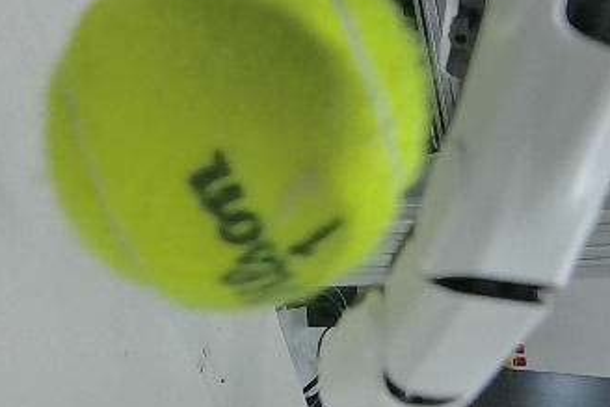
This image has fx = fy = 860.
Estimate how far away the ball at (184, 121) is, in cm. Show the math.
Real span: about 5.4 cm
Edge pixels: (49, 121), (426, 121)
Span in pixels = 426 - 49 = 377 px
Distance = focal length * real span / span in pixels = 860 * 5.4 / 377 = 12.3 cm
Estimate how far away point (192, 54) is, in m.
0.113
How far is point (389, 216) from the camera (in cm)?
12.6
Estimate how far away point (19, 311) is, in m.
0.410
